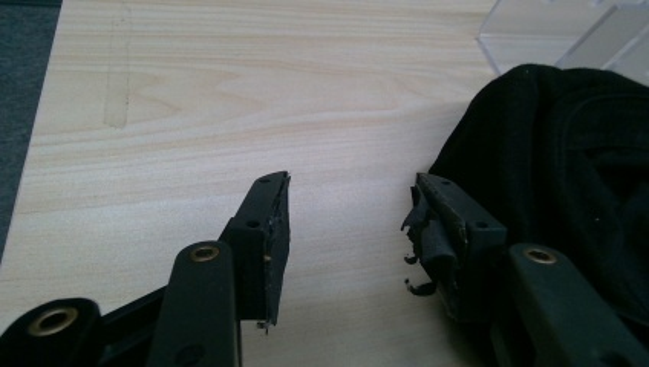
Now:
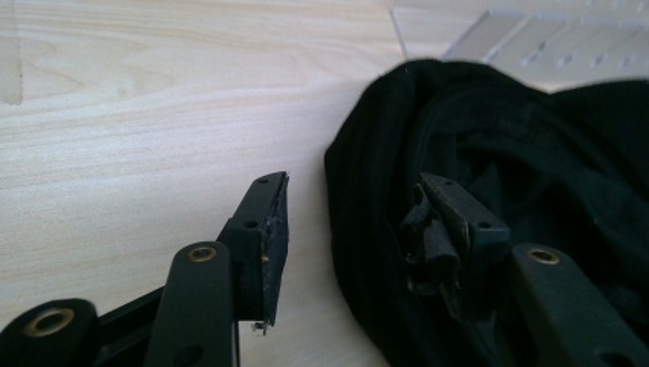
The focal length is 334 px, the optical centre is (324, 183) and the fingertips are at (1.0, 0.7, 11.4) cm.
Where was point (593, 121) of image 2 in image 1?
out of view
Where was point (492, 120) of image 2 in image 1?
[625, 134]
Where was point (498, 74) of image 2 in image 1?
[627, 80]
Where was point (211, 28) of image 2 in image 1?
[299, 58]
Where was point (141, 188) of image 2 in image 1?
[229, 210]
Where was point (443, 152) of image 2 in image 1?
[575, 167]
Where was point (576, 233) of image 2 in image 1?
out of view
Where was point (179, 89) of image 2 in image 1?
[269, 113]
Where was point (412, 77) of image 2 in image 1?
[533, 77]
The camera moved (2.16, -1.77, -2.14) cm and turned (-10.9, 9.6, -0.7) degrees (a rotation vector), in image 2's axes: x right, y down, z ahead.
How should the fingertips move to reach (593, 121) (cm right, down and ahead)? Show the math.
Same point in image 1: out of view, so can't triangulate
Estimated depth ≈ 21.3 cm
Right of the camera ≈ 17.4 cm
Down from the camera ≈ -4.0 cm
Offset = (right, down, depth) - fingertips = (17.4, -4.0, 21.3) - (1.0, 0.7, 11.4) = (16.4, -4.7, 9.9) cm
Is that point where the fingertips would close? no
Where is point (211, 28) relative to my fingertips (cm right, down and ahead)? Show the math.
Same point in image 1: (299, 58)
Lens distortion: small
Without the rotation = (299, 58) rotated by (10.9, -9.6, 0.7) degrees = (238, -27)
Disparity in y = -27 - 28 = -55 px
Pixels from centre = -27 - 183 = -210 px
Depth = (focal length × move down - pixels from centre × move ahead) / disparity = (334 × (-1.77) - (-210) × (-2.14)) / (-55) = (-591.18 - 449.4) / (-55) = -1040.58 / (-55) = 18.9 cm
Right of the camera = (x - centre x) × depth / focal length = (211 - 324) × 18.9 / 334 = -6.4 cm
Down from the camera = (y - centre y) × depth / focal length = (28 - 183) × 18.9 / 334 = -8.8 cm
Offset = (right, down, depth) - fingertips = (-6.4, -8.8, 18.9) - (1.0, 0.7, 11.4) = (-7.4, -9.5, 7.5) cm
Is that point where the fingertips would close? no
